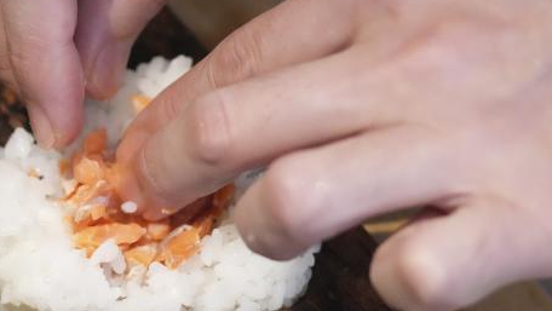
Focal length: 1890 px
Width-wise, the chopped grilled salmon comes in at 3.6 cm.
The white rice ball at pixel (105,275) and the chopped grilled salmon at pixel (131,225) are 1.2 cm apart.
